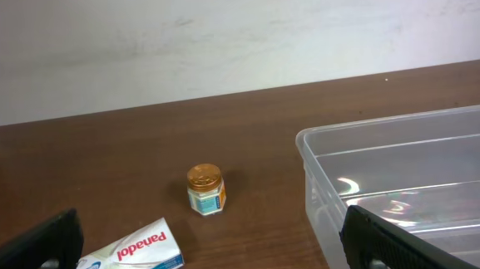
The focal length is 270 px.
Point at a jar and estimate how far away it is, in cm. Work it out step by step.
Pixel: (206, 189)
Endpoints: (203, 163), (209, 214)
Size in pixels = √((209 − 203)² + (214 − 163)²) = 51 px
Real size ≈ 6.0 cm
Depth = focal length × real size ÷ size in pixels = 270 × 6.0 ÷ 51 = 31.8 cm
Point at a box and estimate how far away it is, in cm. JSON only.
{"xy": [135, 252], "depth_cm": 25.9}
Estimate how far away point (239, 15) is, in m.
0.565
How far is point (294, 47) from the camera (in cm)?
59.9
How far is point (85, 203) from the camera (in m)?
0.374
